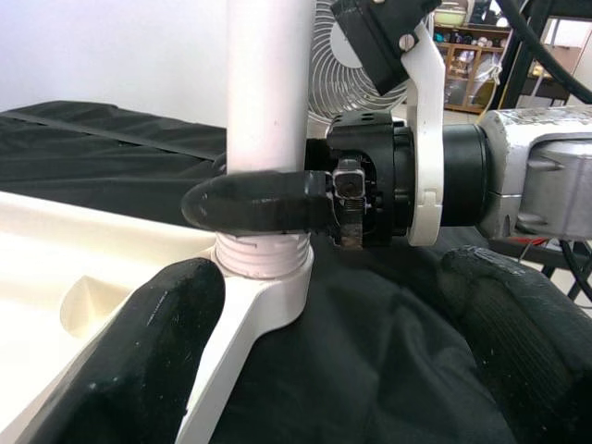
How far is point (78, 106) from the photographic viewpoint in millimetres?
531

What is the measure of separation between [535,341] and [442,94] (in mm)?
99

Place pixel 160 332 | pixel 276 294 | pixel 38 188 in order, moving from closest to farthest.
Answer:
pixel 160 332 → pixel 276 294 → pixel 38 188

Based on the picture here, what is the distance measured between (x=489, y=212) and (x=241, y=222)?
0.099 meters

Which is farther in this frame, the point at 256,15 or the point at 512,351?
the point at 256,15

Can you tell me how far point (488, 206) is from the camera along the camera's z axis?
0.148 meters

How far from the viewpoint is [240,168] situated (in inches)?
6.89

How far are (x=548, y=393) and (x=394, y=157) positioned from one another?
3.93 inches

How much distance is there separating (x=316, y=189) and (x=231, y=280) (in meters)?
0.077

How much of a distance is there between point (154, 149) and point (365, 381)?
1.125 ft

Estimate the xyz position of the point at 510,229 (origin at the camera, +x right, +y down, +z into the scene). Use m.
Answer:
(0.082, 0.003, 0.146)

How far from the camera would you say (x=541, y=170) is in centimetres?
13.5

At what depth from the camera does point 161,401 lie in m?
0.065

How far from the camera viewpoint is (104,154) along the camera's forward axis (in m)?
0.395

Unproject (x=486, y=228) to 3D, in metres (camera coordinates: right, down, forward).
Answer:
(0.077, 0.003, 0.154)

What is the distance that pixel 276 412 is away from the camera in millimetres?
170

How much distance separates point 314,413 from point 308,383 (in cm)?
1.6

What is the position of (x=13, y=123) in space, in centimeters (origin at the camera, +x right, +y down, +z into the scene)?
(-35.5, -12.2, 45.5)

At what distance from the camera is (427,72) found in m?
0.134

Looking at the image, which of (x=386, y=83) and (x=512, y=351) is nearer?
(x=512, y=351)

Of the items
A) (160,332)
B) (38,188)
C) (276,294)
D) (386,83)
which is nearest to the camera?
(160,332)

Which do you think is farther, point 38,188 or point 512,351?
point 38,188

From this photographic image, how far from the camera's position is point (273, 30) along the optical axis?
15.1 cm
